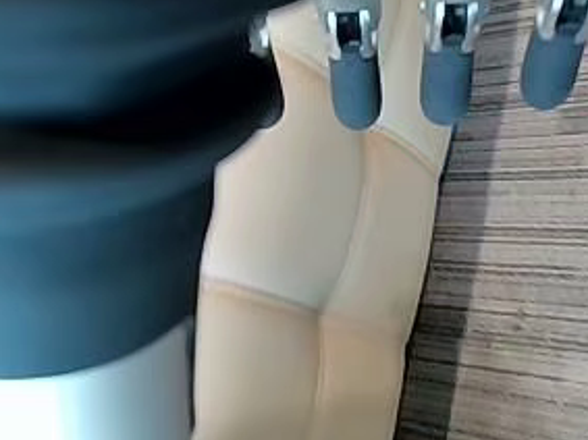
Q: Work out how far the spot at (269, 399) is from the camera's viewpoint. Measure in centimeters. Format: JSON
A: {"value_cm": 46.8}
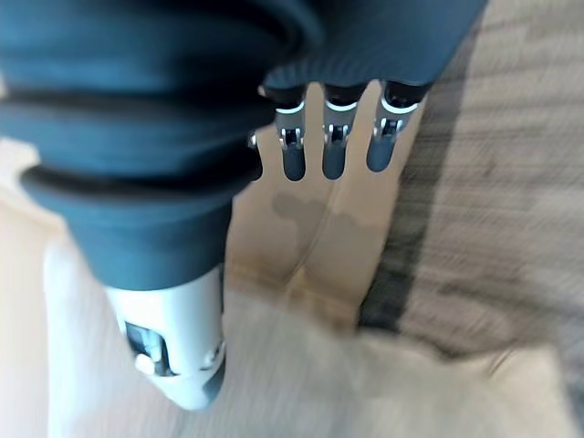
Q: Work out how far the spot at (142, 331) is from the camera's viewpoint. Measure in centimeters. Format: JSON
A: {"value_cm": 6.2}
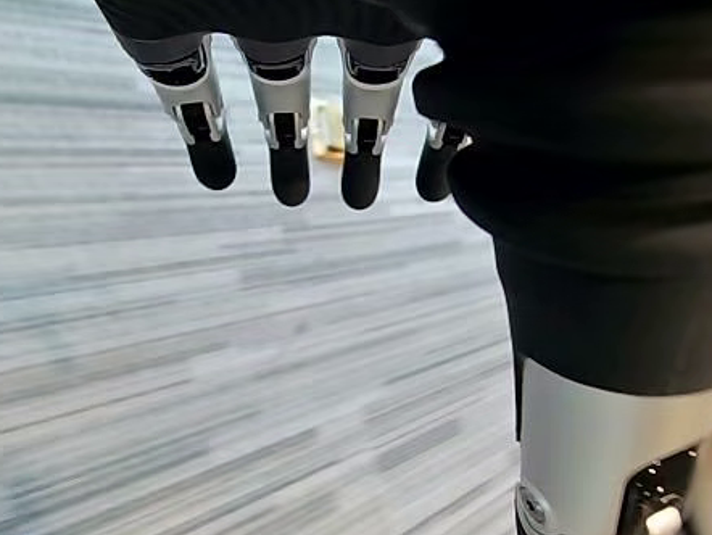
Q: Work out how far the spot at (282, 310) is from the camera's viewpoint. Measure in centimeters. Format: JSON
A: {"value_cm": 76.9}
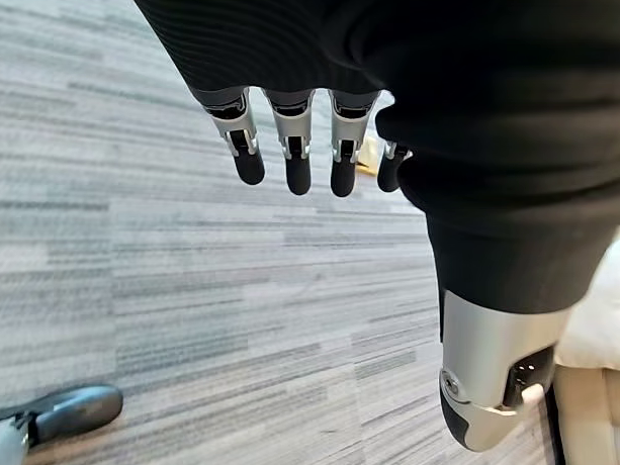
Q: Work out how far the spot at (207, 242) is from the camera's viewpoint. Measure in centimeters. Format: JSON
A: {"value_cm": 61.9}
